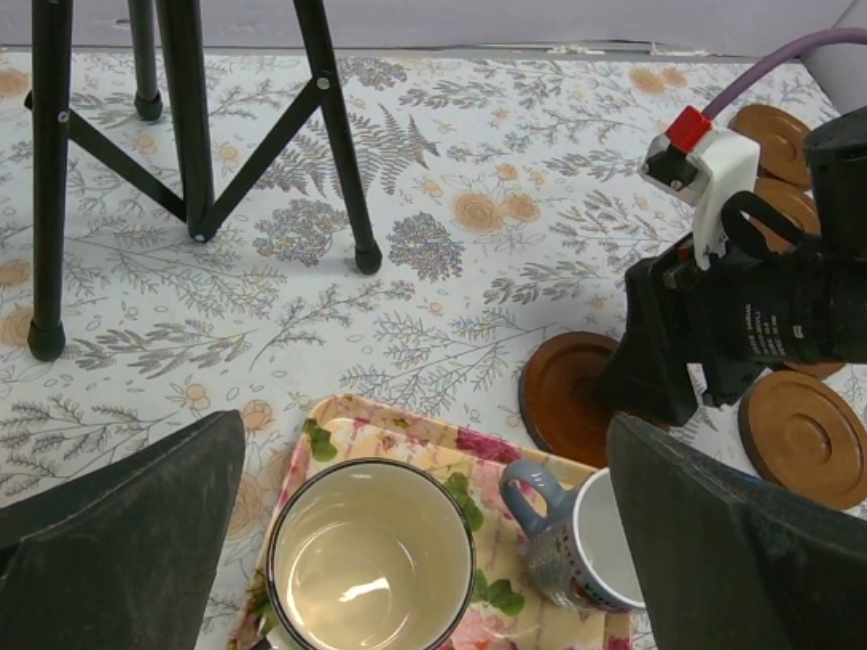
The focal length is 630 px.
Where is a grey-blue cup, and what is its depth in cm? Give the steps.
Position in the image: (577, 558)
Endpoints: (552, 475), (589, 610)
Span in the image = √((589 − 552)² + (610 − 475)²) = 140 px
True span ≈ 6.8 cm
Distance from the camera = focal length × true span / span in the image = 630 × 6.8 / 140 = 30.6 cm
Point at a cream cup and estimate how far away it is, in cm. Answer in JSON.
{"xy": [372, 558], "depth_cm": 34.3}
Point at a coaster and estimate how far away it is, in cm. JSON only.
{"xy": [807, 443], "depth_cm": 46.5}
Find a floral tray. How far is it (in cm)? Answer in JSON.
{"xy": [510, 625], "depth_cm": 35.1}
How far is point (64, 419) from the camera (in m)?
0.346
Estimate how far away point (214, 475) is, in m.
0.130
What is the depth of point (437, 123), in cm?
53.2
